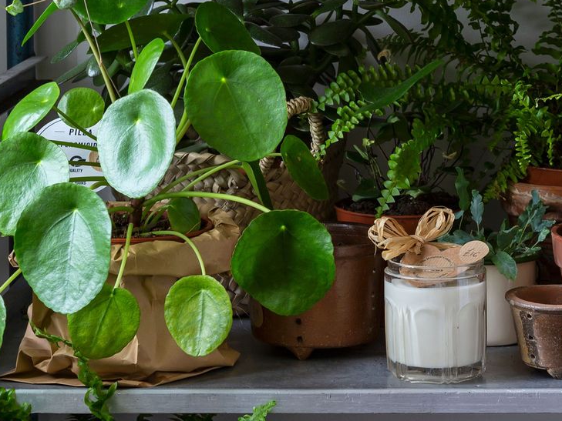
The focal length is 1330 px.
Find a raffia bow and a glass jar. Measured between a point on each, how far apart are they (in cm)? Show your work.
Raffia bow: at (406, 241), depth ~ 111.3 cm
Glass jar: at (435, 322), depth ~ 110.5 cm
Gap in the image plane ~ 7.1 cm
Depth gap = 111.3 - 110.5 = 0.8 cm
Total distance = sqrt(gap in the image plane**2 + depth gap**2) = sqrt(7.1**2 + 0.8**2) = 7.1 cm
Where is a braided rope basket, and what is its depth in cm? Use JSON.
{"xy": [272, 182], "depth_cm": 125.2}
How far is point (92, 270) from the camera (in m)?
0.991
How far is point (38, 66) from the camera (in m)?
1.436
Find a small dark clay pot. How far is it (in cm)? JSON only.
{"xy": [336, 305], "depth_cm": 114.7}
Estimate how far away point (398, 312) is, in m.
1.113
